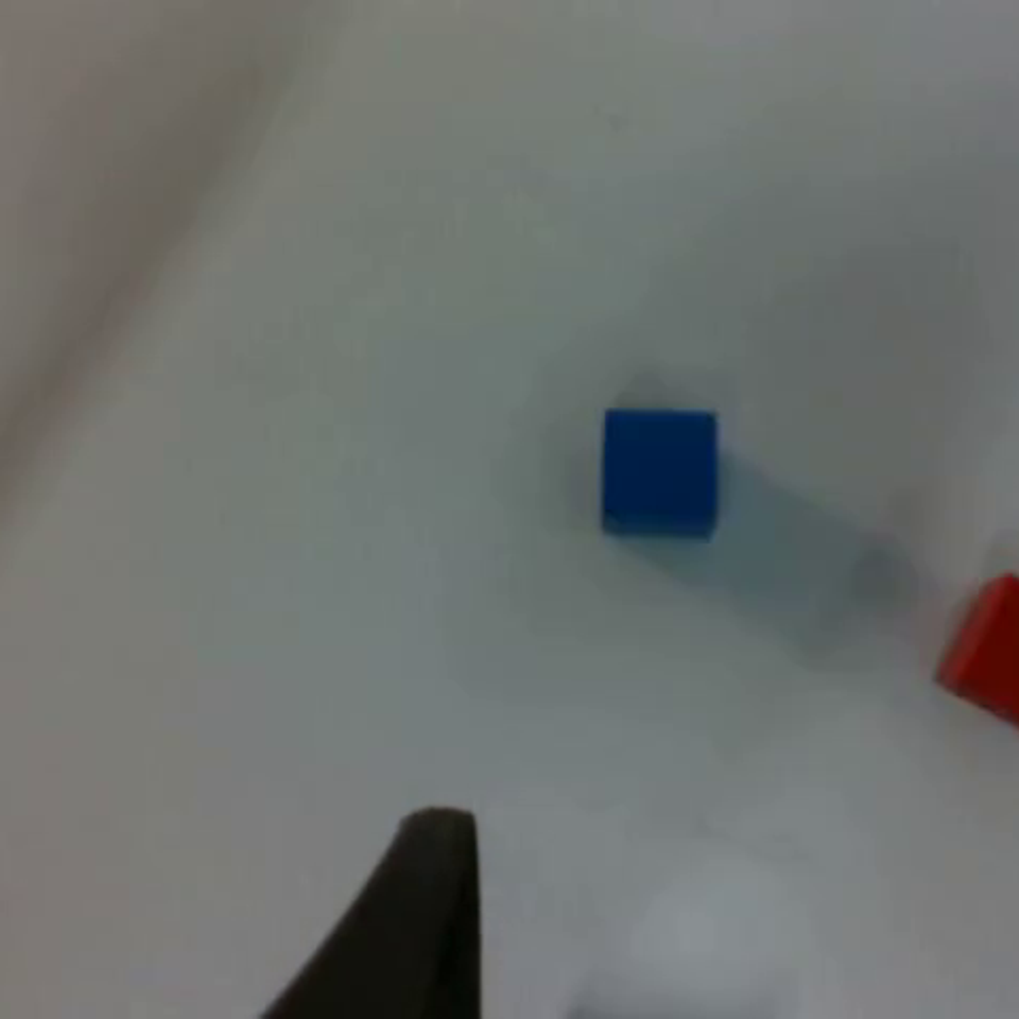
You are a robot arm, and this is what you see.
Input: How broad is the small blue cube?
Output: 0.028 metres
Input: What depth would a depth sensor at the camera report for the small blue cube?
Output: 0.321 metres
